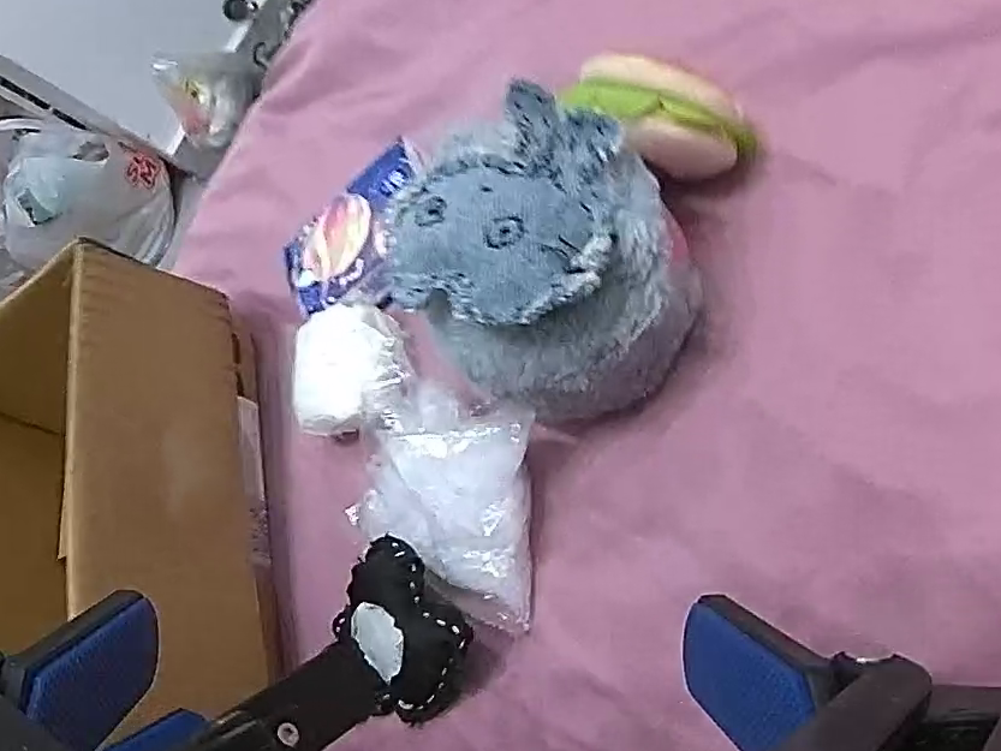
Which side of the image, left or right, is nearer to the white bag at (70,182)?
Left
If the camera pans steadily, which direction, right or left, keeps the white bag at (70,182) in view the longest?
Left
